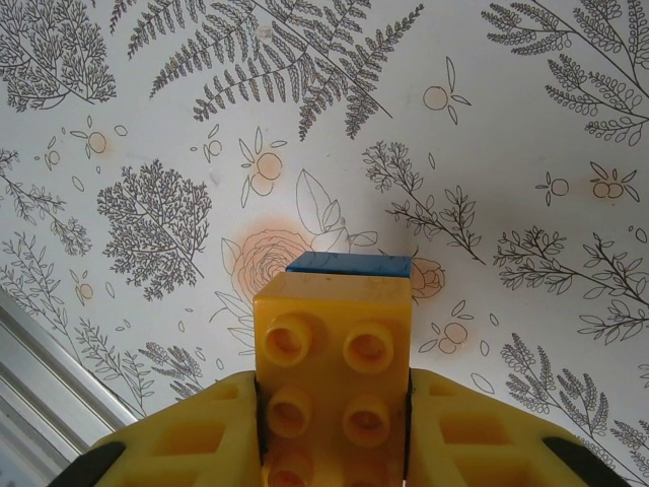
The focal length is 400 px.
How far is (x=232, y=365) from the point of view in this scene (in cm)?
18.1

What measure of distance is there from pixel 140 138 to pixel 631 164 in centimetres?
18.5

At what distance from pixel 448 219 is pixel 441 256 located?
0.046 ft

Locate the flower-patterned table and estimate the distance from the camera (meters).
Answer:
(507, 152), 0.136 meters

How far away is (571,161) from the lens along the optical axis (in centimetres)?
13.2

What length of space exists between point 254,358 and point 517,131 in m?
0.14

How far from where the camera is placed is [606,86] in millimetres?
125

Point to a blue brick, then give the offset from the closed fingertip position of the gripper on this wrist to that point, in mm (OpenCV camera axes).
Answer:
[350, 264], offset (5, -30, 19)

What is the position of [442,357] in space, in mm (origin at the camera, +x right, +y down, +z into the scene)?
(46, 45, 156)

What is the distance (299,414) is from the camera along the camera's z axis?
81 millimetres

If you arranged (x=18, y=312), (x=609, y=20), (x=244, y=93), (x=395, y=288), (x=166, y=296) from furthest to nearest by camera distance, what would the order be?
(x=18, y=312) > (x=166, y=296) > (x=244, y=93) > (x=609, y=20) > (x=395, y=288)

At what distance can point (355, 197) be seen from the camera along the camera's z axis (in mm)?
152

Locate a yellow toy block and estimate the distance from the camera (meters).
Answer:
(334, 355), 0.079 meters

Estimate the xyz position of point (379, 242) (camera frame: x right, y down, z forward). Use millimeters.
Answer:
(20, 0, 153)

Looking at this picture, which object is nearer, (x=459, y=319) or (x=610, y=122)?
(x=610, y=122)

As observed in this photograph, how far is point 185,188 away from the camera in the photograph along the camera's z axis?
0.17 m

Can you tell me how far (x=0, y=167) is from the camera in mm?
190

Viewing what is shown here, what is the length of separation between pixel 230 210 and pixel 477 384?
0.12 m

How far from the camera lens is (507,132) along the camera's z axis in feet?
0.44
